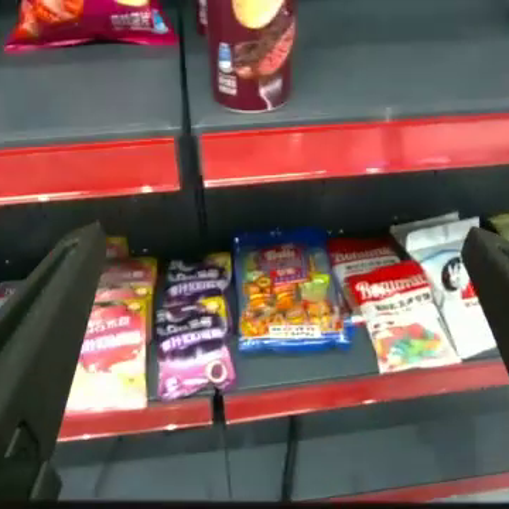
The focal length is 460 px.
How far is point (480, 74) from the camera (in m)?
0.390
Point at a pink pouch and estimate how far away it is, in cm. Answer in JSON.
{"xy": [57, 21], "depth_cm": 43.5}
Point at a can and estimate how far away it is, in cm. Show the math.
Location: (250, 26)
Edges: (209, 56), (290, 56)
Size in pixels = 290 - 209 = 81 px
Physical size: about 6.0 cm
Depth = focal length * physical size / size in pixels = 460 * 6.0 / 81 = 34.1 cm
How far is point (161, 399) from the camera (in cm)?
62.3
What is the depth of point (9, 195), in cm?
33.7
